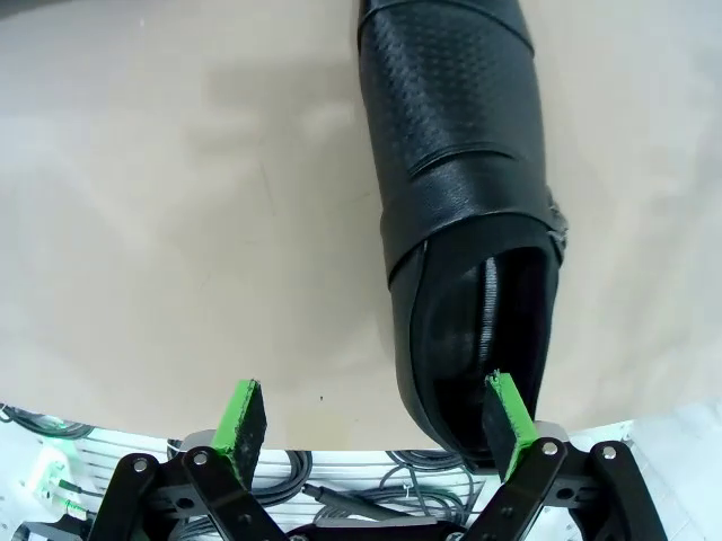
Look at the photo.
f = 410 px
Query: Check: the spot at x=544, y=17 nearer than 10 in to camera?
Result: yes
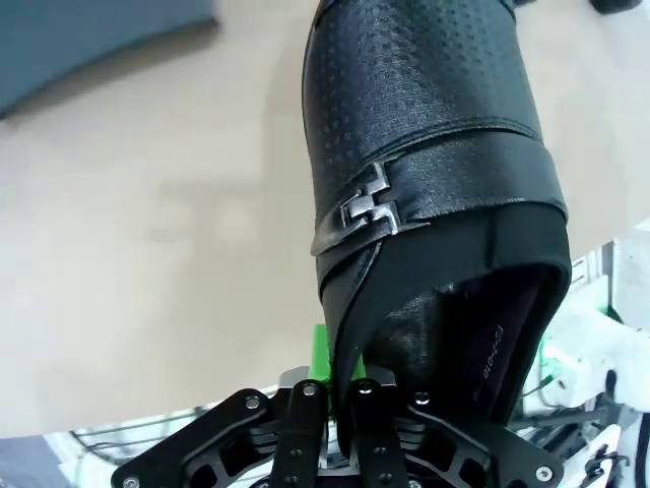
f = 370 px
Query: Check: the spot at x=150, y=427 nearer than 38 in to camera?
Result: yes
